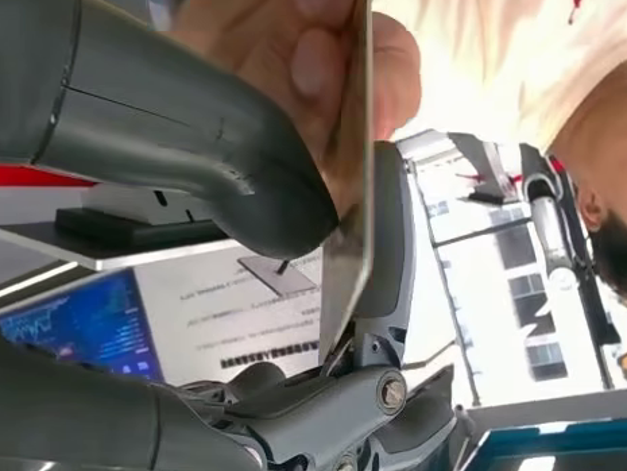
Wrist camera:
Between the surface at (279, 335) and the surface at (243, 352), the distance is 0.5 m.
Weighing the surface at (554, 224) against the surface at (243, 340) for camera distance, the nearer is the surface at (554, 224).
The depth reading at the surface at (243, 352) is 5.9 m.
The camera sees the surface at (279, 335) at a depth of 5.7 m.
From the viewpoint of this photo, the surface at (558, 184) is 1.8 m away.
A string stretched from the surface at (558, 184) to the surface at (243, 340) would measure 4.6 m.
